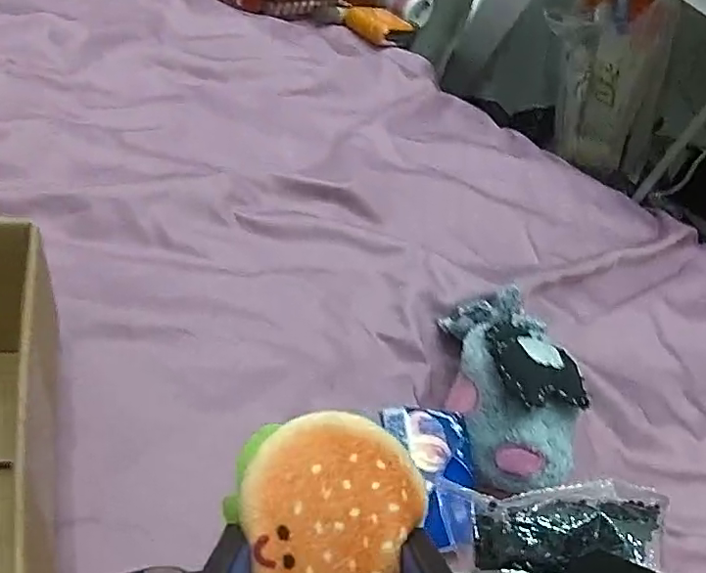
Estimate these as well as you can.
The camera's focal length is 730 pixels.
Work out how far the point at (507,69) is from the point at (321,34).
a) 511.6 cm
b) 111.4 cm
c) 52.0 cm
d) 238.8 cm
c)
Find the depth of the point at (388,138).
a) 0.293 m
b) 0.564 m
b)
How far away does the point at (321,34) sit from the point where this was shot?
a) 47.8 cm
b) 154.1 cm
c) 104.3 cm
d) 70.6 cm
d)
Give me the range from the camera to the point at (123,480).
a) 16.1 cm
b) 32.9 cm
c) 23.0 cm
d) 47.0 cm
b)
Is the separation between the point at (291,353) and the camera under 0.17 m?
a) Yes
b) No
b)
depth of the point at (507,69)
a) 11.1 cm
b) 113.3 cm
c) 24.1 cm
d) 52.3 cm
b)
